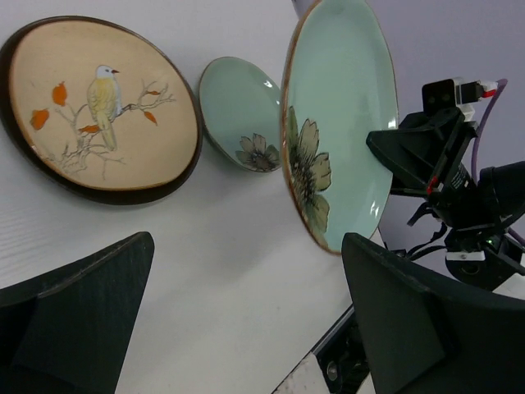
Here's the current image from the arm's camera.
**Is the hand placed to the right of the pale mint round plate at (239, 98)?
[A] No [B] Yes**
B

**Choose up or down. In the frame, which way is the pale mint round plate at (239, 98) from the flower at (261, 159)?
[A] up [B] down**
A

